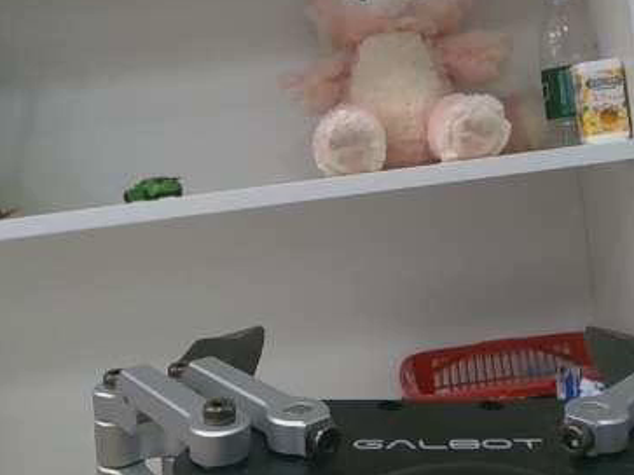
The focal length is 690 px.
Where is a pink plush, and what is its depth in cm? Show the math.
Location: (390, 11)
Opposite edges: (321, 61), (501, 38)
Span in pixels = sqrt((501 - 321)**2 + (61 - 38)**2) = 181 px
Physical span ~ 19.8 cm
Depth = focal length * physical span / span in pixels = 690 * 19.8 / 181 = 75.5 cm
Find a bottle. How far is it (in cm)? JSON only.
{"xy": [565, 42], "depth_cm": 72.5}
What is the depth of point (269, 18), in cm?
86.2
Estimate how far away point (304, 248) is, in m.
0.87
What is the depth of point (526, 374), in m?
0.85
